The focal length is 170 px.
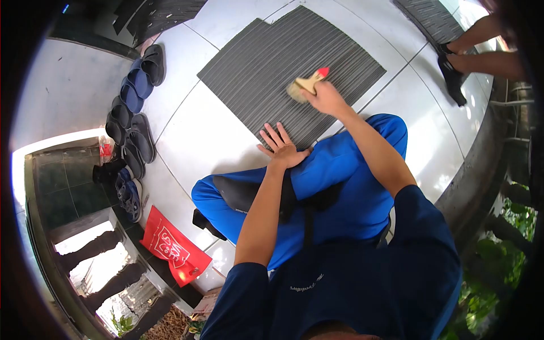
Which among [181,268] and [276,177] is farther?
[181,268]

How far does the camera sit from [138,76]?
1.882ft

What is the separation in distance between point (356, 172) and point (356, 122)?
0.424 feet

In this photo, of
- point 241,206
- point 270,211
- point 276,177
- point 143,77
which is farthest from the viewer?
point 143,77

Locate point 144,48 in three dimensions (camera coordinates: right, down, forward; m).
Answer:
(-0.780, -0.683, 0.585)

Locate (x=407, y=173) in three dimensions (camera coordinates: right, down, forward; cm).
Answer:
(27.5, 1.4, 30.1)

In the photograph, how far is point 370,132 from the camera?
35.9 centimetres

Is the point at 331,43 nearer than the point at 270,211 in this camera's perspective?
No

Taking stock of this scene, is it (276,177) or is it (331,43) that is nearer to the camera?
(276,177)

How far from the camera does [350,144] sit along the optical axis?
0.42 metres

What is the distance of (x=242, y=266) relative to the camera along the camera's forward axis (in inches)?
10.75

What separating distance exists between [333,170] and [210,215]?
38.2cm

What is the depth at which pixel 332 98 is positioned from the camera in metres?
0.40

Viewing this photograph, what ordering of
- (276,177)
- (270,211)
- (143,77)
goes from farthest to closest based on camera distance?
(143,77), (276,177), (270,211)

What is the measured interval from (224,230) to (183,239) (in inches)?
14.31

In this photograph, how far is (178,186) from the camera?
0.63 meters

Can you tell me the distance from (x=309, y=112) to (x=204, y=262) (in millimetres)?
793

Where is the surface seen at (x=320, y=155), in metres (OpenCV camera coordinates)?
(0.109, -0.030, 0.458)

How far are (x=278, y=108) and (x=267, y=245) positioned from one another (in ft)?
1.33

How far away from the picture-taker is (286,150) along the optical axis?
0.49 metres

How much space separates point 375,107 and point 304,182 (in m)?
0.35

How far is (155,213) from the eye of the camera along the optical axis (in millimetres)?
692

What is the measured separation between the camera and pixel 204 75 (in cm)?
55.0
